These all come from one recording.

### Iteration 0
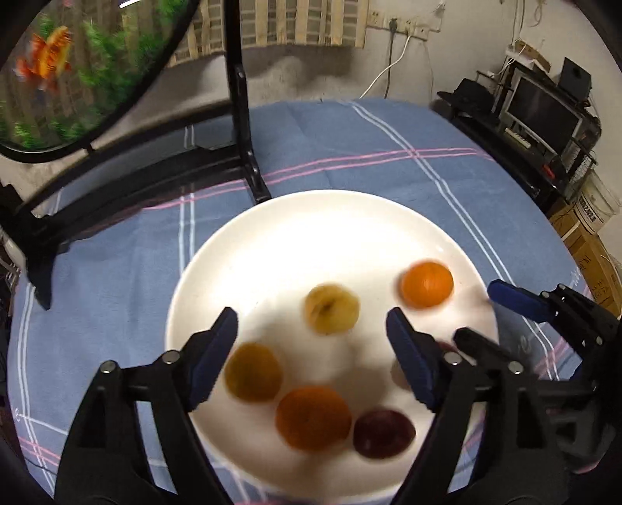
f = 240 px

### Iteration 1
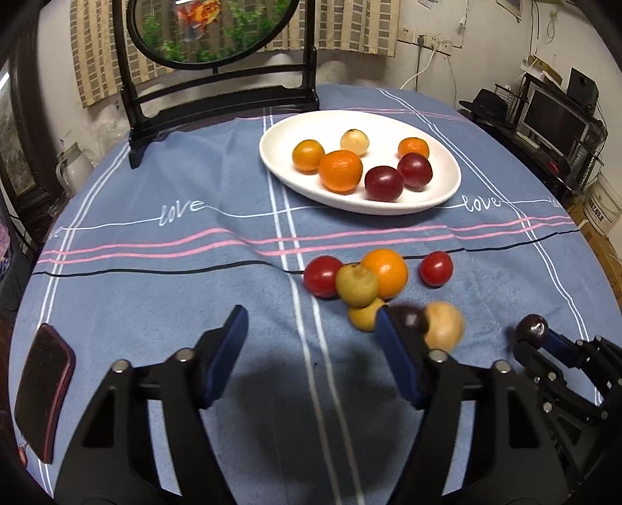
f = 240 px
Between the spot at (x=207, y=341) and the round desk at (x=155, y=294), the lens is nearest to the spot at (x=207, y=341).
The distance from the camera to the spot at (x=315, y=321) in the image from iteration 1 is 6.4 inches.
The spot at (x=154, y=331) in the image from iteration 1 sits 5.9 inches from the camera.
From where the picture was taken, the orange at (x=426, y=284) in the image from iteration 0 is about 6.5 inches away.
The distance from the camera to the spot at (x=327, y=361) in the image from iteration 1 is 5.8 inches.
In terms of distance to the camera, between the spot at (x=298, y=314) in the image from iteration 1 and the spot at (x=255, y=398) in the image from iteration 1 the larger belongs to the spot at (x=298, y=314) in the image from iteration 1.
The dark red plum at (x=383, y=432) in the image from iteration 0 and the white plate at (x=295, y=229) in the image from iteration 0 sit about 6.9 inches from each other.
